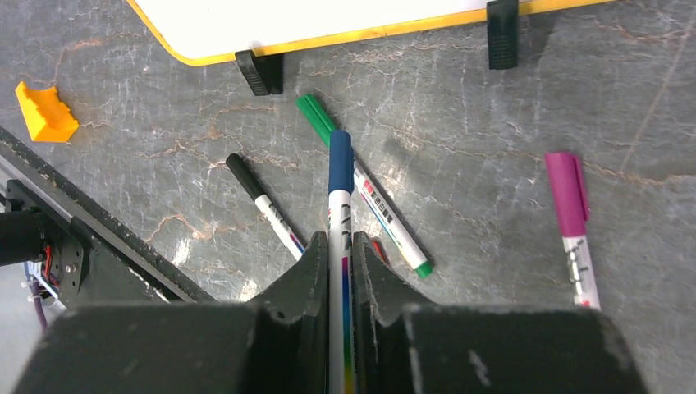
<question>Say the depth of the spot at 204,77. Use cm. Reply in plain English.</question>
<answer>The depth of the spot at 204,77 is 29.0 cm.</answer>
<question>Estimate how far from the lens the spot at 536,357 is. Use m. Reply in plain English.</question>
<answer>From where the picture was taken, the spot at 536,357 is about 0.031 m away.</answer>
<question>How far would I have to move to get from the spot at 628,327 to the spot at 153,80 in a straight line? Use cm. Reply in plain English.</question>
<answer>The real-world distance between the spot at 628,327 and the spot at 153,80 is approximately 38.7 cm.</answer>
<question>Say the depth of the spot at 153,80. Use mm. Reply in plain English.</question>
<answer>From the lens, the spot at 153,80 is about 322 mm away.</answer>
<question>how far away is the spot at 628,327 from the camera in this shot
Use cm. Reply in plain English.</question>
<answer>From the lens, the spot at 628,327 is about 16.9 cm away.</answer>
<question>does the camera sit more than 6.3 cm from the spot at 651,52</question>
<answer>Yep.</answer>
